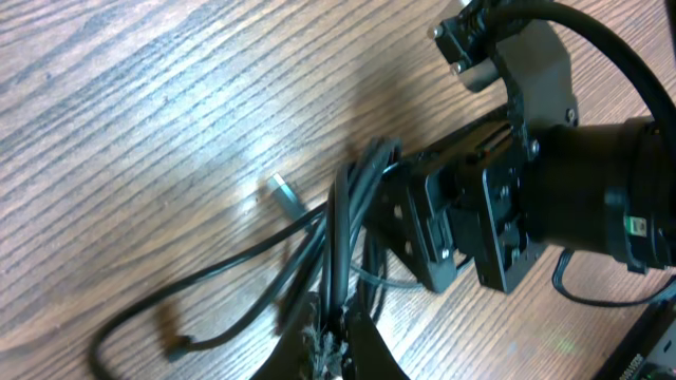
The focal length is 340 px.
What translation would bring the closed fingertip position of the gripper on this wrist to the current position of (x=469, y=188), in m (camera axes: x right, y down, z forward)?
(0.055, -0.035, 0.047)

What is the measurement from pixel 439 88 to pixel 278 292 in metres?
0.197

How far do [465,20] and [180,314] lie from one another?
0.218 m

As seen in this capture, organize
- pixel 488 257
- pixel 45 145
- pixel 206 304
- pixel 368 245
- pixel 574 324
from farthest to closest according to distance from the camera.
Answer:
pixel 574 324 > pixel 368 245 > pixel 206 304 > pixel 45 145 > pixel 488 257

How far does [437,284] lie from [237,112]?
0.154m

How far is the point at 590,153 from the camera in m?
0.136

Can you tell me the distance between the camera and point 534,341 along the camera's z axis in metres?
0.323

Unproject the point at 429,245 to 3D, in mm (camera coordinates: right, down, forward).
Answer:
(42, 25, 158)

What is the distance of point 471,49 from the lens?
0.488 feet

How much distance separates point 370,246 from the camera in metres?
0.237

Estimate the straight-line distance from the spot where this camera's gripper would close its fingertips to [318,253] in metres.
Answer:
0.137

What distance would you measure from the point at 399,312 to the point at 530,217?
145 millimetres

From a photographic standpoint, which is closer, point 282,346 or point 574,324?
point 282,346

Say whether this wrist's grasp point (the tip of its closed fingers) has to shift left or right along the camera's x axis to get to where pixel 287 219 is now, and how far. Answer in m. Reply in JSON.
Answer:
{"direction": "left", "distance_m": 0.033}

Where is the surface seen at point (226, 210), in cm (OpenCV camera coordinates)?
(-7.0, 1.2, 21.4)

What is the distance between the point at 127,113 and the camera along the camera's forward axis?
19.2 centimetres

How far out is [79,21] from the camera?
0.598 ft

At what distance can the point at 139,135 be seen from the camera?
0.638 ft

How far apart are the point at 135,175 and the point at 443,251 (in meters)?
0.172

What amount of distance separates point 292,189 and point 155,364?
133 millimetres

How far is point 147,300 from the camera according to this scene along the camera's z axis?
19.9cm

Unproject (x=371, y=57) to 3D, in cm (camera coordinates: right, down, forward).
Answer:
(2.3, -9.7, 24.8)

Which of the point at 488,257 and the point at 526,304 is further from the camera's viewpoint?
the point at 526,304

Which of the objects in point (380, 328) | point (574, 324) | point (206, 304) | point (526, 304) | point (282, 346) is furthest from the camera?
point (574, 324)

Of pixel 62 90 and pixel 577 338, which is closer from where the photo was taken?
pixel 62 90

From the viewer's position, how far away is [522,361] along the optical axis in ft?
1.043

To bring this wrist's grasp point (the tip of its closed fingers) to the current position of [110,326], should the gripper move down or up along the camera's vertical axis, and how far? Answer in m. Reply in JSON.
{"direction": "down", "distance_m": 0.043}
